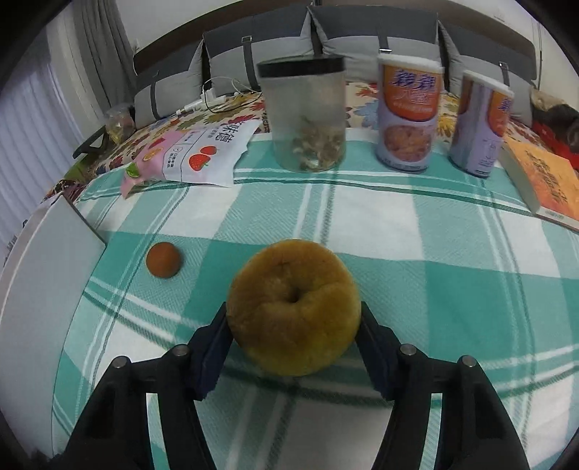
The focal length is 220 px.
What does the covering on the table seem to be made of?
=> checked fabric
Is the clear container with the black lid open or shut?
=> shut
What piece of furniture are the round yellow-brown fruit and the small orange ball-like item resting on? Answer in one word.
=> table
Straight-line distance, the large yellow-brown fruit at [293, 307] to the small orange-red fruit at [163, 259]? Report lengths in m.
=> 0.122 m
